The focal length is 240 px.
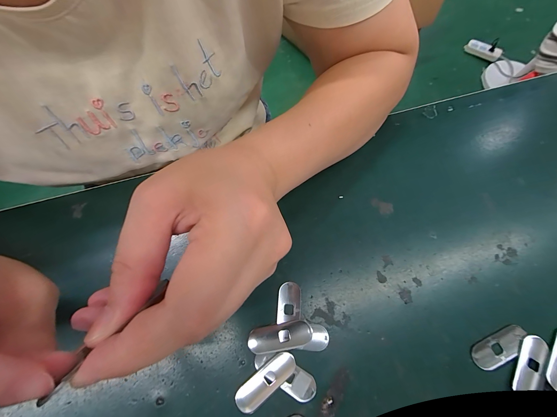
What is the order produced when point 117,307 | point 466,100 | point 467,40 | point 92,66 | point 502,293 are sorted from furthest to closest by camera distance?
point 467,40
point 466,100
point 502,293
point 92,66
point 117,307

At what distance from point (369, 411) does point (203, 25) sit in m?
0.308

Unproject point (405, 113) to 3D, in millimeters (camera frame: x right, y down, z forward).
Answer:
(148, -110, 282)

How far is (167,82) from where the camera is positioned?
187 millimetres

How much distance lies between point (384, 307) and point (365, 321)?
0.021m

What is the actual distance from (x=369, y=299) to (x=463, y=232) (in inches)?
4.54

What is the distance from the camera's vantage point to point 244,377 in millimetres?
187

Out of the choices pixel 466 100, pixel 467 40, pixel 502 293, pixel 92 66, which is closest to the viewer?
pixel 92 66

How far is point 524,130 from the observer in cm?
27.3

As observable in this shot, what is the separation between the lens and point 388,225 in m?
0.233

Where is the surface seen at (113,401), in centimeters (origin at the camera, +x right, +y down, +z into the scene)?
(-12.3, 14.4, 18.1)

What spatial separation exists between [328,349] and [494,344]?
5.27 inches

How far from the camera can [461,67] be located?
1.248m

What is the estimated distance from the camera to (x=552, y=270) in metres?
0.214

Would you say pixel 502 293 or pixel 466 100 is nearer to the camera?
pixel 502 293

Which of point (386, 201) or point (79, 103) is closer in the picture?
point (79, 103)

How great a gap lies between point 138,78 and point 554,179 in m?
0.402

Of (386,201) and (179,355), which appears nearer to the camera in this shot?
(179,355)

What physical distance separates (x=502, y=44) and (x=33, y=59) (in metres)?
1.831

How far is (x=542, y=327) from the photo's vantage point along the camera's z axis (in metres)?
0.199

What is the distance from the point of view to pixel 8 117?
0.547 feet

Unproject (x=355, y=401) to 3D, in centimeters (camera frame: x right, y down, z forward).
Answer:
(5.8, 14.5, 18.2)

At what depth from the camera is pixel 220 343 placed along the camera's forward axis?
0.198 m
